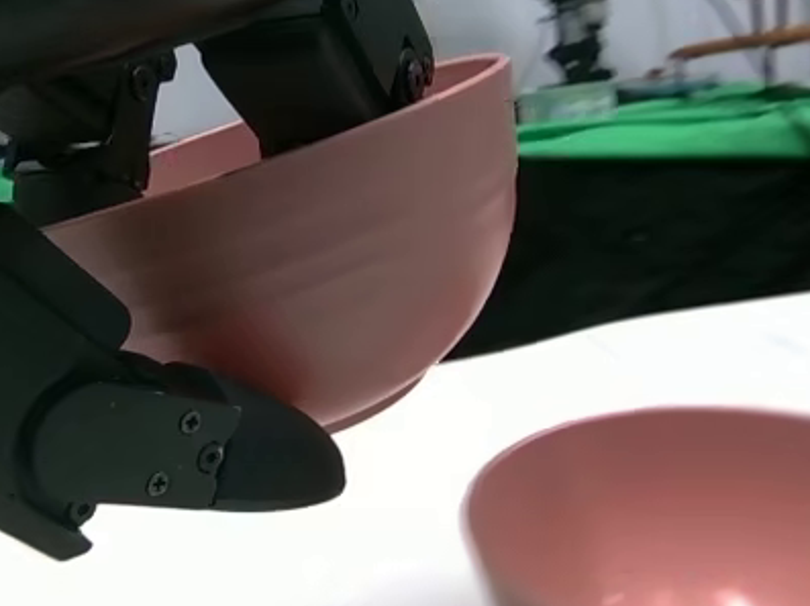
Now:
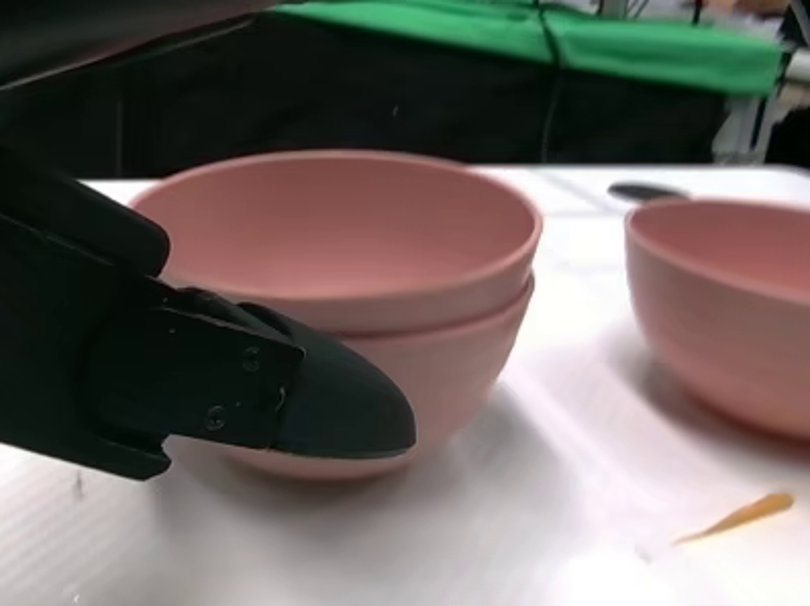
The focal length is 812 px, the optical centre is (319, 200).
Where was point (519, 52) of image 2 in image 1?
[770, 151]
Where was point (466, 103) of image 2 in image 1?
[718, 216]
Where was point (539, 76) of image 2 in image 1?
[796, 172]
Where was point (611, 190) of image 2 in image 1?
out of view
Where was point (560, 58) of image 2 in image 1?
out of view
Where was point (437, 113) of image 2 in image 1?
[687, 232]
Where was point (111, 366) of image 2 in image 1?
on the gripper
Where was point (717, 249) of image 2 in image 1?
out of view
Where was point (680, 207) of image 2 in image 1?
out of view
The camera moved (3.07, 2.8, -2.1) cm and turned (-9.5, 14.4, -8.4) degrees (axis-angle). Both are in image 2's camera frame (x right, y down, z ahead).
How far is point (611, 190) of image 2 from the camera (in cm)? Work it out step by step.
In image 1: out of view, so can't triangulate
Estimated depth ~ 59.2 cm
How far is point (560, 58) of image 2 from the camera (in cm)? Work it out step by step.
In image 1: out of view, so can't triangulate
Estimated depth ~ 97.5 cm
